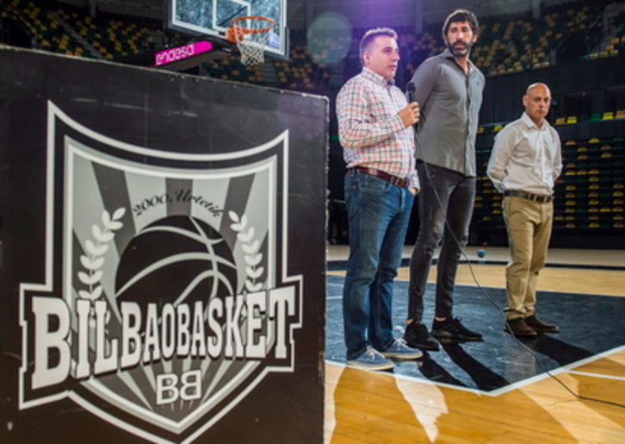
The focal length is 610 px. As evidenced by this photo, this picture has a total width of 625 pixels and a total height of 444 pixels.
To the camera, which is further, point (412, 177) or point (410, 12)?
point (410, 12)

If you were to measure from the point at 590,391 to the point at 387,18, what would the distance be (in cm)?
1728

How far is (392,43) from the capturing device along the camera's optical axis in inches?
101

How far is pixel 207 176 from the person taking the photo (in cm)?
109

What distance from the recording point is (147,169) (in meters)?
1.03

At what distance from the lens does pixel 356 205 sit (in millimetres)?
2455

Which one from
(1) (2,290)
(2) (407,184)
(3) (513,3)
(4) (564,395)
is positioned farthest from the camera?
(3) (513,3)

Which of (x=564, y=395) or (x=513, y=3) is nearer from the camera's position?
(x=564, y=395)

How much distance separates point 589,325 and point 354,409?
217 centimetres

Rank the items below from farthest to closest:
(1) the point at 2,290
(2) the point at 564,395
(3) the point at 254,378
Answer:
(2) the point at 564,395 > (3) the point at 254,378 > (1) the point at 2,290

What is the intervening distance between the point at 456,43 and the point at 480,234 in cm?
1241

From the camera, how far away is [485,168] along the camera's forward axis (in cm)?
1469

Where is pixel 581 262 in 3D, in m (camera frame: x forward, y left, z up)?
(8.96, -3.94, -0.59)

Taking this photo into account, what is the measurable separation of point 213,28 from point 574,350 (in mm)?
5590

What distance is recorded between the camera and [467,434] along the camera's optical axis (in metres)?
1.65

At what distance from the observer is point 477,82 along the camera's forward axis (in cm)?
309

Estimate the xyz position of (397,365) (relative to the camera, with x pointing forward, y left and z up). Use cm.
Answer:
(251, -35, -59)

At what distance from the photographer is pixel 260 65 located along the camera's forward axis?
17.2 metres

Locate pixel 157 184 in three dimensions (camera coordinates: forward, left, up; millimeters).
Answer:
(1041, 263, 63)

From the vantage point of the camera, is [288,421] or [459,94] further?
[459,94]

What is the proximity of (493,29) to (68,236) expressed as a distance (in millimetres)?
17233

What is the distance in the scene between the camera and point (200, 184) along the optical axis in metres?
1.08

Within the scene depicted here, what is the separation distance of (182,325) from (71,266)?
0.22m
